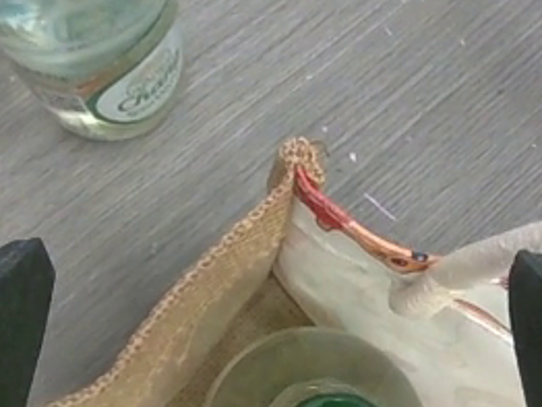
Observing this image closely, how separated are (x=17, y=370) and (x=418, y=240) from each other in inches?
9.28

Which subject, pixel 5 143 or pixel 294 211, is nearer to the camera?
pixel 294 211

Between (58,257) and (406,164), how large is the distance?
15.3 centimetres

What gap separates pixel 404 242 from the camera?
34.5cm

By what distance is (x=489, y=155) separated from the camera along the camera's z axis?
0.35 m

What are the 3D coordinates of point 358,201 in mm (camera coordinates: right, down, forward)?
(38, -1, 349)

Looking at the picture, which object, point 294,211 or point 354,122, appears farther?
point 354,122

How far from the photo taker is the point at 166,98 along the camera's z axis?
325 millimetres

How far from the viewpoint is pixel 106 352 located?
33.2 cm

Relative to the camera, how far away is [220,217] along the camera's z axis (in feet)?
1.14

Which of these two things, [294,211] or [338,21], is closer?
[294,211]

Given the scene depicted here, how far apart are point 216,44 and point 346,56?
2.32 inches

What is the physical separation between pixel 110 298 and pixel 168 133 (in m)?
0.07

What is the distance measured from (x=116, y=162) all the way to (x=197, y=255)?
0.05 metres

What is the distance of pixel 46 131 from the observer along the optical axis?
0.35 meters

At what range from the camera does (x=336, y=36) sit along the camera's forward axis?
1.203ft

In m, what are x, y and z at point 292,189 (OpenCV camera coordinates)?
(0.005, -0.004, 0.193)

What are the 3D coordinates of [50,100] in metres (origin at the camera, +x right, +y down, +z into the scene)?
(-0.079, -0.038, 0.294)

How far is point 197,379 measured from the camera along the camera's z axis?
0.33 m

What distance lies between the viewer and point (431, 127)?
358mm

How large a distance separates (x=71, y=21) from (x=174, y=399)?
0.513 feet
